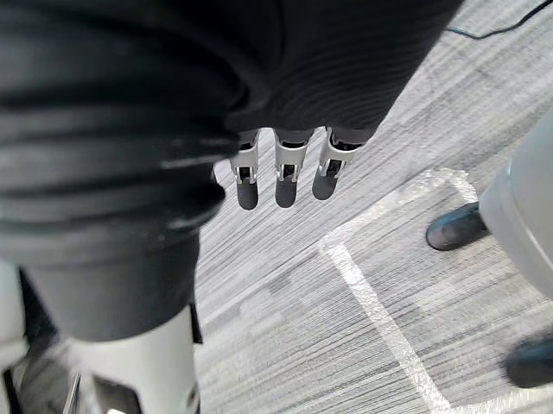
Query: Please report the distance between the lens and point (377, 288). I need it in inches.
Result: 21.3 inches
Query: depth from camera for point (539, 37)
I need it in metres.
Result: 0.433 metres
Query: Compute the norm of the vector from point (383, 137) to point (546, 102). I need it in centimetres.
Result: 26.1 centimetres
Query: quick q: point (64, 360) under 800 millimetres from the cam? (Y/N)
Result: N
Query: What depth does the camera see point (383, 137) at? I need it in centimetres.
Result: 54.2 centimetres
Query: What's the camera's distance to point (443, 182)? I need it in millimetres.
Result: 493 millimetres
